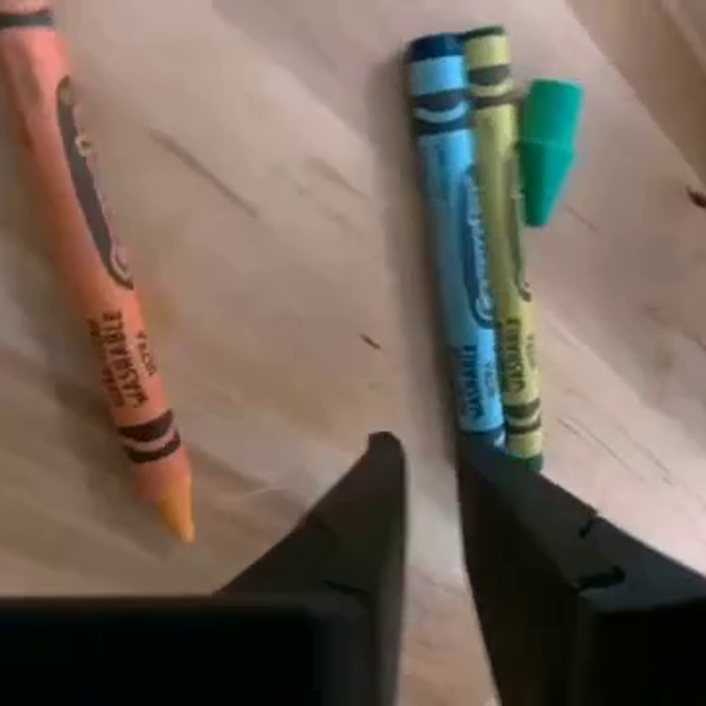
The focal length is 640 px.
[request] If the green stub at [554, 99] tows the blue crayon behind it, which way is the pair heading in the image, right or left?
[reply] right
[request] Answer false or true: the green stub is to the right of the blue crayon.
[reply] true
